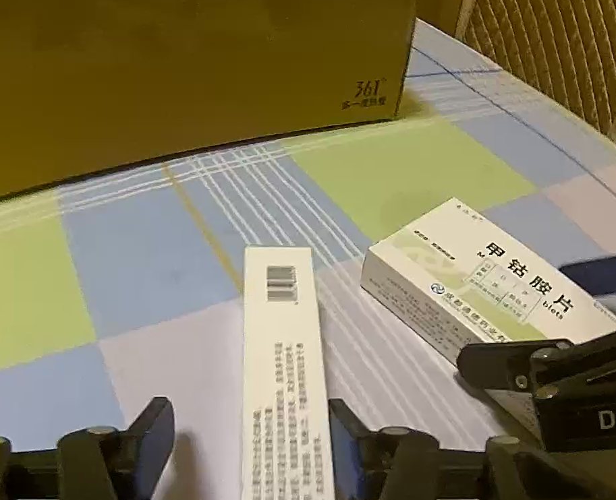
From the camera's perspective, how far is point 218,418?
166 millimetres

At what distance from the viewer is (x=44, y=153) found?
0.233 m

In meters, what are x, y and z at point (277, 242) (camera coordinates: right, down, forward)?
(-0.014, -0.004, 0.234)

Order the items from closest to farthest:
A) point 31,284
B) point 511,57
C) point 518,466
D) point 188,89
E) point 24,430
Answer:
point 518,466 → point 24,430 → point 31,284 → point 188,89 → point 511,57

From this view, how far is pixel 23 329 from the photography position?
17.9 cm

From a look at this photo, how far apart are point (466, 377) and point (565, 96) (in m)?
0.837

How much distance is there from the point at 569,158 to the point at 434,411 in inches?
10.40

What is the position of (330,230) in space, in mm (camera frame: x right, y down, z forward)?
(11, -10, 245)

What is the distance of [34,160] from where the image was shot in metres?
0.232

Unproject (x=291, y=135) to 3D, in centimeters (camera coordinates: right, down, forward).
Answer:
(-1.0, -7.1, 30.7)

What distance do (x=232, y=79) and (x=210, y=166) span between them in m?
0.050

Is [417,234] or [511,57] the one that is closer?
[417,234]

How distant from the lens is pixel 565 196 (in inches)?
12.04

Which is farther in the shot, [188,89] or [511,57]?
[511,57]

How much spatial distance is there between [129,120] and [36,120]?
5.0 centimetres

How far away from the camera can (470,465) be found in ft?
0.292

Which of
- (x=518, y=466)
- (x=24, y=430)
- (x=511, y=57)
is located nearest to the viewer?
(x=518, y=466)

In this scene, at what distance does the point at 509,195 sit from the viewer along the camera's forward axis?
0.293 m

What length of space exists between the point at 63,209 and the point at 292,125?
144 mm

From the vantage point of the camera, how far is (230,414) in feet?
0.549

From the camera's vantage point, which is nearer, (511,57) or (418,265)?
(418,265)

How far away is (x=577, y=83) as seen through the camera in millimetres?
784
